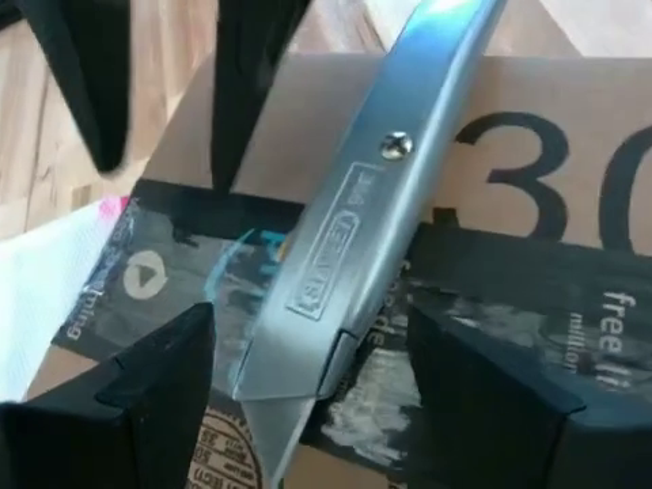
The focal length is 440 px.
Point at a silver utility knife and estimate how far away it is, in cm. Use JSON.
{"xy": [361, 216], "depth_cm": 12.5}
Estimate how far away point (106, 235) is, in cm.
29.8
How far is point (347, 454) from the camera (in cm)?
11.3
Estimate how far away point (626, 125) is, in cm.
12.4
